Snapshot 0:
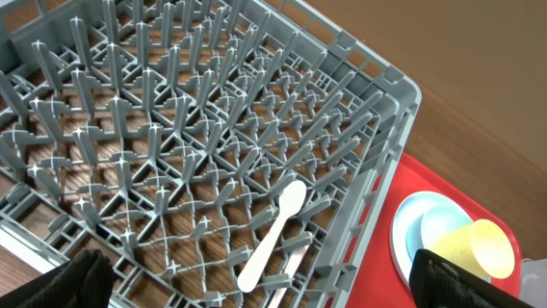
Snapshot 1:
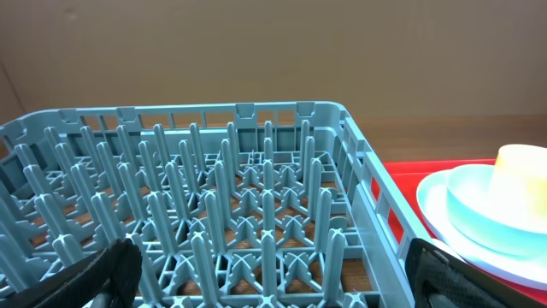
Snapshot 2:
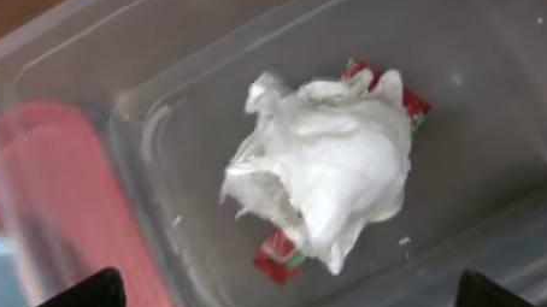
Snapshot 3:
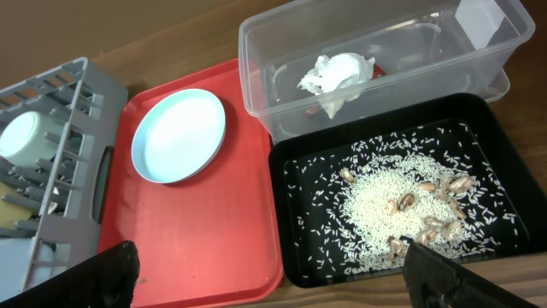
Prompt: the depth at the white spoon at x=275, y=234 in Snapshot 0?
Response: 38.0 centimetres.

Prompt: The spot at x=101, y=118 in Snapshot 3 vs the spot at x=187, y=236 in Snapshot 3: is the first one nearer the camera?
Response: No.

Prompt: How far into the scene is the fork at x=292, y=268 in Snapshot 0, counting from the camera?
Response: 37.2 centimetres.

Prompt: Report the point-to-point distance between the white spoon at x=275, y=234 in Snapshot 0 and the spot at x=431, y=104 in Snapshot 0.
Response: 47.5 centimetres.

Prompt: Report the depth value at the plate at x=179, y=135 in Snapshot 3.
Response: 49.6 centimetres.

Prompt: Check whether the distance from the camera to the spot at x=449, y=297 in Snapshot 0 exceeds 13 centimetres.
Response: No.

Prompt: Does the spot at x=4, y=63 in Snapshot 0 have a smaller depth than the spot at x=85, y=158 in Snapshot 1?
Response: Yes.

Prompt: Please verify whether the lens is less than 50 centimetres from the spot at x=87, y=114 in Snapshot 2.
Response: Yes.

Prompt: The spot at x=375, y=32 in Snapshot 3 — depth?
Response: 45.7 centimetres.

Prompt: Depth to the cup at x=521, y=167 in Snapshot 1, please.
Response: 27.0 centimetres.

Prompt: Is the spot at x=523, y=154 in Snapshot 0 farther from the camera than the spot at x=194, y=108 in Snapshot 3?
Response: Yes.

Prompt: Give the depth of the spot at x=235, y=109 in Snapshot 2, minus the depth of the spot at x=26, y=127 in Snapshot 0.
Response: -10.7 centimetres.

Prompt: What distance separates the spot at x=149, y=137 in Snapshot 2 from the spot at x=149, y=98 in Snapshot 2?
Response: 2.6 centimetres.

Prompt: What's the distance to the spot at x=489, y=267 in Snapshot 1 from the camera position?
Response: 26.7 centimetres.

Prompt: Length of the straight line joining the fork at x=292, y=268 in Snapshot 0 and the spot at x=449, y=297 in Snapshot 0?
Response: 31.2 centimetres.

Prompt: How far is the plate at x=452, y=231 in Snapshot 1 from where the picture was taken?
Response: 30.8 centimetres.

